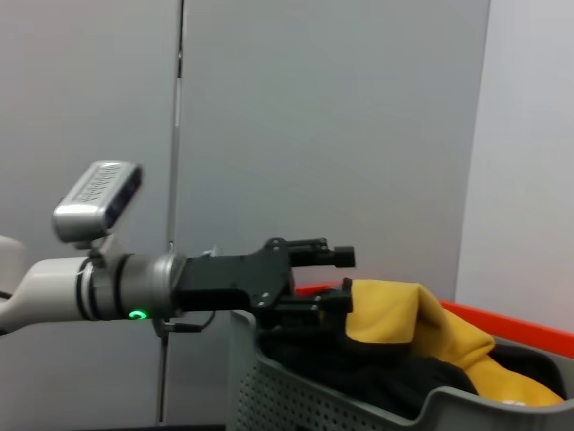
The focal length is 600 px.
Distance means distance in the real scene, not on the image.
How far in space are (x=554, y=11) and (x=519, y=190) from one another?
8.78 inches

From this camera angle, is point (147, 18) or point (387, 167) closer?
point (147, 18)

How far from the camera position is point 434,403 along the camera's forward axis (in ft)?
1.402

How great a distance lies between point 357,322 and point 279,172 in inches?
11.22

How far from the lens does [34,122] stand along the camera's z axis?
0.676 meters

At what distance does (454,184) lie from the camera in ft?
2.819

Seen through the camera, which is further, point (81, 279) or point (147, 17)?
point (147, 17)

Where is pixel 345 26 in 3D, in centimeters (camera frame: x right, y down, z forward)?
(7.4, -24.2, 76.8)

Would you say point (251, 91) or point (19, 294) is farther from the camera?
point (251, 91)

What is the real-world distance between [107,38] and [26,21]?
0.084m

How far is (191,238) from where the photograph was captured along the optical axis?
744 millimetres

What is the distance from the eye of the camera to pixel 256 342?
0.587m

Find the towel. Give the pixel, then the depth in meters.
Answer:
[417,332], 0.555 meters

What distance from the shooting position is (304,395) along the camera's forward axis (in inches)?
20.79

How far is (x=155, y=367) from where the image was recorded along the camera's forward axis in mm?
755

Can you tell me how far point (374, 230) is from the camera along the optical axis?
827mm

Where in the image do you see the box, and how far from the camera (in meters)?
(367,406), 0.476 meters

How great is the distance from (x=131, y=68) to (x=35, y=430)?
441mm

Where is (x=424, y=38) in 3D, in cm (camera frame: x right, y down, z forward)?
(18.5, -23.9, 80.9)
